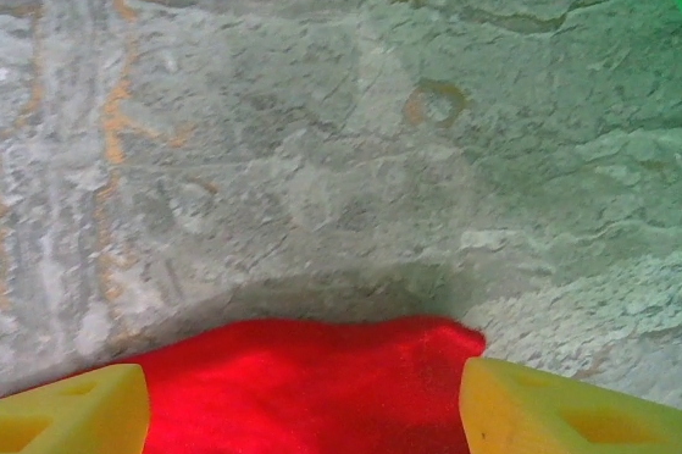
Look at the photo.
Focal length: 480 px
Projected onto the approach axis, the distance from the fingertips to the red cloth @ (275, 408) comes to 1.5cm.
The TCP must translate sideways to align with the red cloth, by 0.7cm to the left.
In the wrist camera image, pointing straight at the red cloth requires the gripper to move down.
